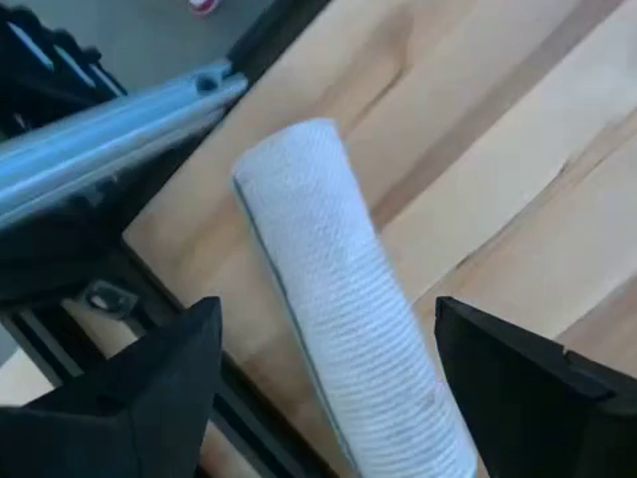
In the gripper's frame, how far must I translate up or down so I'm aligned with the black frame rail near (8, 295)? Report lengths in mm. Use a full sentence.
For the arm to point straight at the black frame rail near (8, 295), its up/down shift in the gripper's own frame is 20 mm down.
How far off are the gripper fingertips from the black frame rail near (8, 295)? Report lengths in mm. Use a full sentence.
Right now, the black frame rail near (8, 295) is 130 mm from the gripper tips.
